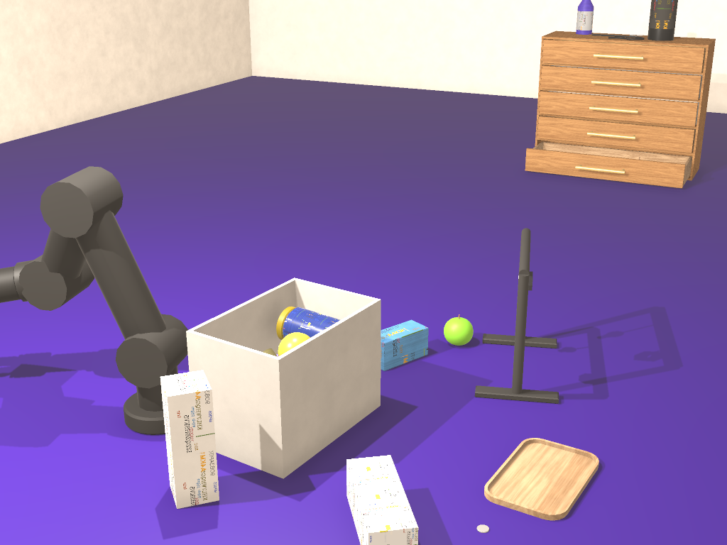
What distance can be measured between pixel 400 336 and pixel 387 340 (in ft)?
0.11

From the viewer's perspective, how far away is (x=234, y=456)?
1.62 m

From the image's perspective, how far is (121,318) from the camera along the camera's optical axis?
1.66 meters

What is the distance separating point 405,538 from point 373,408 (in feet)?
1.52

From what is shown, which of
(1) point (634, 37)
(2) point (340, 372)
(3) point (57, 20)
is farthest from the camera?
(3) point (57, 20)

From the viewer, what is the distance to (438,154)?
12.089 ft

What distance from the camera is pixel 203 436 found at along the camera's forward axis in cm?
146.1

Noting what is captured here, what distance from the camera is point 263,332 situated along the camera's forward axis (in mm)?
1766

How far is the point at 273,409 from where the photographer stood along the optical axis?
1.53 metres

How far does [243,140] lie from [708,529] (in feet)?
9.32

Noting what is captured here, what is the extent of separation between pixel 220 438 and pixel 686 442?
0.82 meters

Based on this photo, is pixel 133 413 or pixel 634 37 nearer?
pixel 133 413

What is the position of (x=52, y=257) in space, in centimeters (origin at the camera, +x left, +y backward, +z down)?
(56.4, -170.6, -2.8)

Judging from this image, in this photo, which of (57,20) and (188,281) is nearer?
(188,281)

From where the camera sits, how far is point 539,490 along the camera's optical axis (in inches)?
60.27

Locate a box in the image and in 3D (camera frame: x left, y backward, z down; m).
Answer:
(379, 502), at (-0.024, -1.386, 0.339)

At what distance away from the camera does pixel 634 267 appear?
250.2cm

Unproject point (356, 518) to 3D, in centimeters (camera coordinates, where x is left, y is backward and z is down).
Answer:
(1.0, -142.5, 37.3)
